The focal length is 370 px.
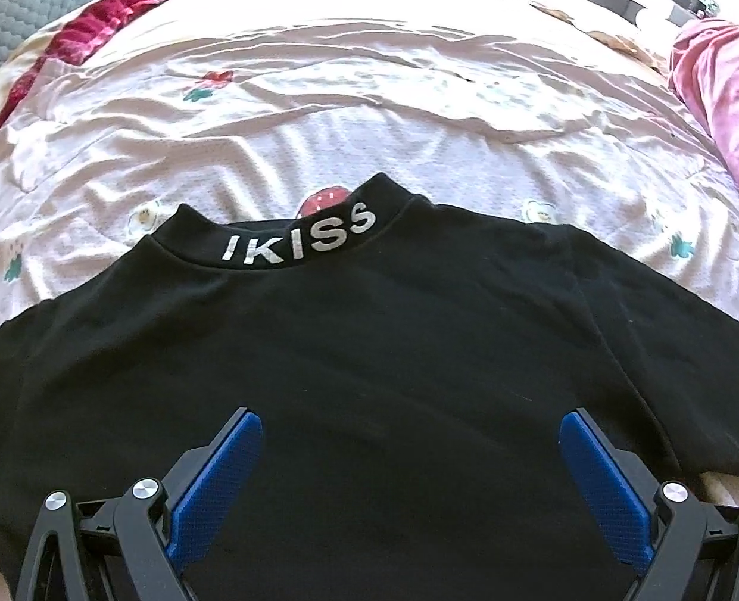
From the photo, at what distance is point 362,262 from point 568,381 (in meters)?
0.13

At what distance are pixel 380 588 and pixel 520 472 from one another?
0.08 m

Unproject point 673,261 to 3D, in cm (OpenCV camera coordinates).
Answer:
(24.2, -3.5, 22.0)

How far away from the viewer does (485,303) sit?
0.20m

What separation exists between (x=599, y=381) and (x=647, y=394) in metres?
0.03

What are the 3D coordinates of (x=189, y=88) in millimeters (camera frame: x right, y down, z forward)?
(-208, -236, 326)

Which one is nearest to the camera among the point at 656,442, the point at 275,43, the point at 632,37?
the point at 656,442

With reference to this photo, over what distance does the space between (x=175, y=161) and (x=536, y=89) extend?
1.255ft

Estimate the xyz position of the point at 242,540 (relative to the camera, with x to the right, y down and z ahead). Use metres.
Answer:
(-0.059, 0.103, 0.129)

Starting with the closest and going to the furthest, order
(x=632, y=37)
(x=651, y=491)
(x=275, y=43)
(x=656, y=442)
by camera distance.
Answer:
(x=651, y=491) → (x=656, y=442) → (x=275, y=43) → (x=632, y=37)

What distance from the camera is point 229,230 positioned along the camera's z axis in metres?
0.21

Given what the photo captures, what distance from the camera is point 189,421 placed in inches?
6.19

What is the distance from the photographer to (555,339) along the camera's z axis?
183 millimetres

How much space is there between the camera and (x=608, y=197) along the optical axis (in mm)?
250

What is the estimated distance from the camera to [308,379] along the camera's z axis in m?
0.17

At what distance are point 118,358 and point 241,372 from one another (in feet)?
0.25

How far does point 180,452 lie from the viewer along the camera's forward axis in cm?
14.8

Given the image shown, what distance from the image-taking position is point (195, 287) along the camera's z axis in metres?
0.19

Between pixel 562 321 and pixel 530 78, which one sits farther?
pixel 530 78

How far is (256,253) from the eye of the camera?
0.20 metres

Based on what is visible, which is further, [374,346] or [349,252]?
[349,252]

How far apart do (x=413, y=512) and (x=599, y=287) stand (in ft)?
0.56
